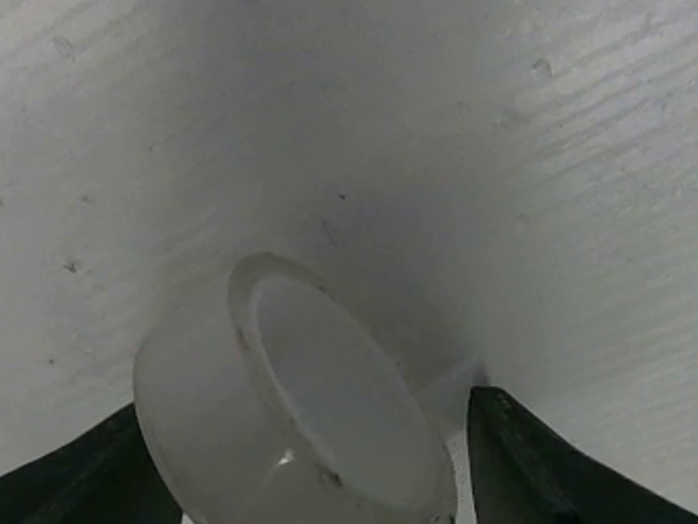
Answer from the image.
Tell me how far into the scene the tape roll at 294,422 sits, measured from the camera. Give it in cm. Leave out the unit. 10.7
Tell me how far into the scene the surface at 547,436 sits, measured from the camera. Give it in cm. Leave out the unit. 11.0
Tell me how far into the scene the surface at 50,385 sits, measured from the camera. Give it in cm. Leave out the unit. 14.9
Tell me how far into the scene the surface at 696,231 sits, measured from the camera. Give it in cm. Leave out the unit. 13.2
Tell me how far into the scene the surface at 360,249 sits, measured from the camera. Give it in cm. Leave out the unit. 13.4
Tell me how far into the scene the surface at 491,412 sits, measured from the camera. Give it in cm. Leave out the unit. 12.5
